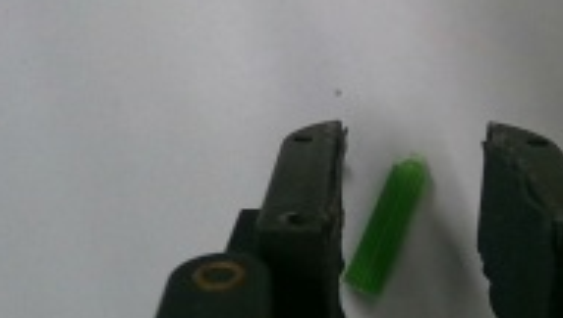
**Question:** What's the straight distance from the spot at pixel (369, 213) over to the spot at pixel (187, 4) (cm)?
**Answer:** 5.6 centimeters

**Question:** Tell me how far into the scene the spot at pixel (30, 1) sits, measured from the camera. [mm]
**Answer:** 137 millimeters

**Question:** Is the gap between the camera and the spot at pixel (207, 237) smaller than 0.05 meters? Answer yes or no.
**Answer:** no

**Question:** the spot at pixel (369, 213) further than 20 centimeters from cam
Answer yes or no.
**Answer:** no

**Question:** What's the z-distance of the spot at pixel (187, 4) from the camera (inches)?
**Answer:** 5.2 inches

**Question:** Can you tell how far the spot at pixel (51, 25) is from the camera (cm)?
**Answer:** 13.5 centimeters

